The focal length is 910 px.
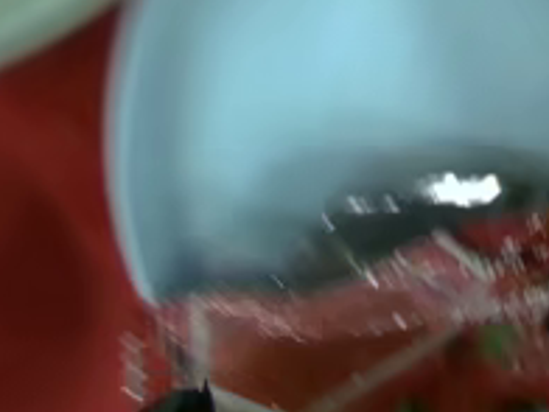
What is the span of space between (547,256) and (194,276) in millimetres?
73

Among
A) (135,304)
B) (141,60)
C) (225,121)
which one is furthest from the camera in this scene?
(135,304)

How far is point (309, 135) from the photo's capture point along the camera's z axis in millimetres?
182

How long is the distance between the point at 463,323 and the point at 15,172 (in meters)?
0.092

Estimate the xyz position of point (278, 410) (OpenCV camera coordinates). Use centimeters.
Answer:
(0.2, 3.8, 18.1)

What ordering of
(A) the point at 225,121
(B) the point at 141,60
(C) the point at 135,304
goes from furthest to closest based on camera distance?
(C) the point at 135,304, (A) the point at 225,121, (B) the point at 141,60

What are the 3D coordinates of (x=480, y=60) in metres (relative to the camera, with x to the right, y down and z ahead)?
(0.042, -0.030, 0.182)

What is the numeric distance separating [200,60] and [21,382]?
0.083 metres

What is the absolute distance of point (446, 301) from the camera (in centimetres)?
18.9

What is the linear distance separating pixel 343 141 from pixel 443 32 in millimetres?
30

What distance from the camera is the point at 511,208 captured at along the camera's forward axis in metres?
0.187

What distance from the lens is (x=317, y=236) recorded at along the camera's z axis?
19.1 cm

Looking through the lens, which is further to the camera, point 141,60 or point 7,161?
point 7,161

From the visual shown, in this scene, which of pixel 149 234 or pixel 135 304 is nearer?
pixel 149 234

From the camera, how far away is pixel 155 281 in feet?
0.568

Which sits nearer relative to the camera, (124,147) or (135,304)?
(124,147)

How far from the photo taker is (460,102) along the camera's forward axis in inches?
7.30

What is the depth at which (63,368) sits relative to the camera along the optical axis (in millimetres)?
205

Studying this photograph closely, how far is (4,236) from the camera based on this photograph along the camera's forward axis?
189 mm

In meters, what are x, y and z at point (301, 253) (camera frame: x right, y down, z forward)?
(0.006, 0.009, 0.190)

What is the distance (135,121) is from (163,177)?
0.56 inches

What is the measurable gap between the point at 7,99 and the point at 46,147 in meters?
0.011

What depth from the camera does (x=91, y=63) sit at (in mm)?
175
